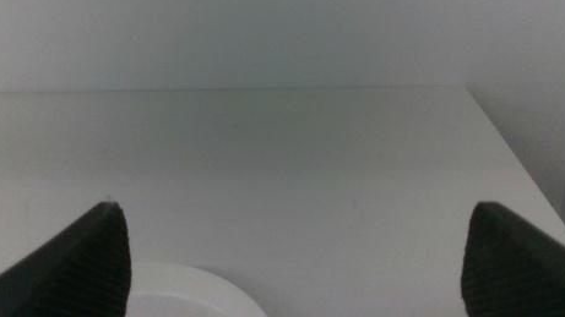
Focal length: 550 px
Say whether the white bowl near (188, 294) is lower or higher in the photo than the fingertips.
lower
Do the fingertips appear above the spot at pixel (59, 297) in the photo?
yes
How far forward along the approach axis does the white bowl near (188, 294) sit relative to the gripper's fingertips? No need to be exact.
19 cm
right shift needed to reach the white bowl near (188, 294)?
no
